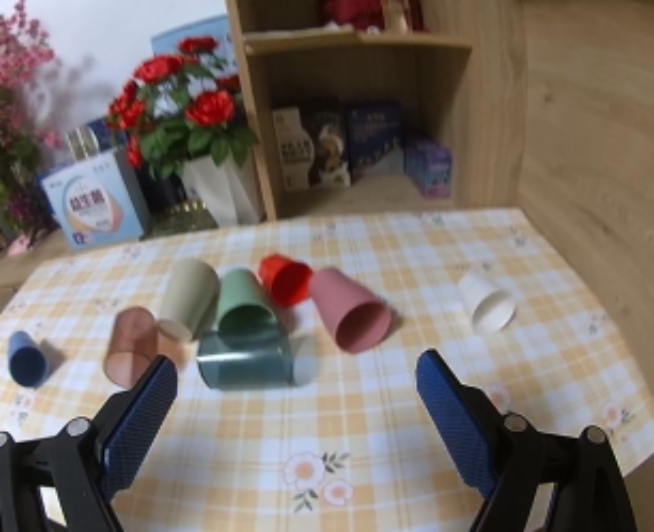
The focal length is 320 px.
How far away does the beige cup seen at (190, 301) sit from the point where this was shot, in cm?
39.8
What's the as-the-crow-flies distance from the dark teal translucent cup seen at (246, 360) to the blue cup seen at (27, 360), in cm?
40.5
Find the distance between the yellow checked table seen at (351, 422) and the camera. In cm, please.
30.1
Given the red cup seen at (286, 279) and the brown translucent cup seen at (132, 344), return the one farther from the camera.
red cup
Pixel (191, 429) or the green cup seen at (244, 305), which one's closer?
pixel (191, 429)
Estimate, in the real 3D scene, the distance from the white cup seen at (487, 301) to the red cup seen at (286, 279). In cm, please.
27.5
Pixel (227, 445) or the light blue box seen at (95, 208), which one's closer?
pixel (227, 445)
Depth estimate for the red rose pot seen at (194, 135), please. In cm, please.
49.8
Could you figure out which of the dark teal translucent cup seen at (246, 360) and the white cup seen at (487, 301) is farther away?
white cup
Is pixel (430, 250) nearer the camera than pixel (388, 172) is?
yes
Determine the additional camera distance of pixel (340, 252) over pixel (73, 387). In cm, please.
21.9
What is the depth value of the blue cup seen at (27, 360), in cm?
33.7
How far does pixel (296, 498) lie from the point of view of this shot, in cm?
23.7
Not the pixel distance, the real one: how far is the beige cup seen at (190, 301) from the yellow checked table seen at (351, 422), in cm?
25.5
